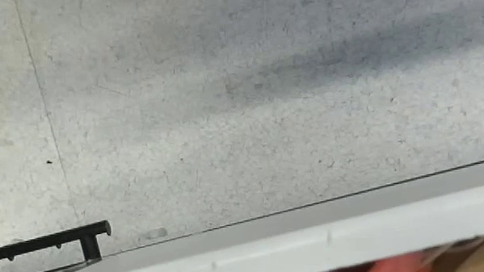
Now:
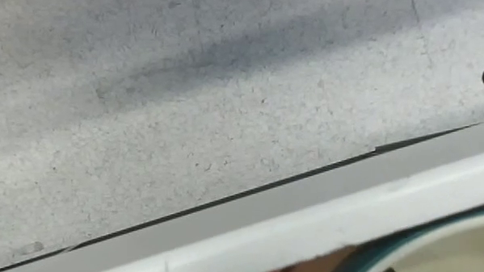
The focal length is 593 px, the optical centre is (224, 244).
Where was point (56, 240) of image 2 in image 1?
[179, 228]
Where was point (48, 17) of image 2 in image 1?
[185, 15]
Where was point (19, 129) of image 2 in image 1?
[152, 121]
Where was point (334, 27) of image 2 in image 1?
[473, 25]
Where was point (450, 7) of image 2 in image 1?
out of view
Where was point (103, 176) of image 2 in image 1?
[227, 168]
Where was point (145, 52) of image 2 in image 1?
[275, 48]
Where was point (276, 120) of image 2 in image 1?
[404, 119]
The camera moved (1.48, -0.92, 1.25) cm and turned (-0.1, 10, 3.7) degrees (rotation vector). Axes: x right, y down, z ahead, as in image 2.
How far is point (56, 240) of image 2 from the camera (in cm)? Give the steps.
Same point in image 1: (179, 228)
Lens distortion: small
With the camera's turn undone = (179, 228) rotated by (0.1, -10, -3.7) degrees = (71, 233)
Shift in x = 71 − 56 = 15 px
Pixels from centre = 71 − 224 = -153 px
Depth = (focal length × move right − pixels from centre × move ahead) / shift = (593 × 1.48 − (-153) × 1.25) / 15 = (877.64 − (-191.25)) / 15 = 1068.89 / 15 = 71.3 cm
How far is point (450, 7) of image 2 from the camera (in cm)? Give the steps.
Same point in image 1: out of view, so can't triangulate
Depth ≈ 72.0 cm
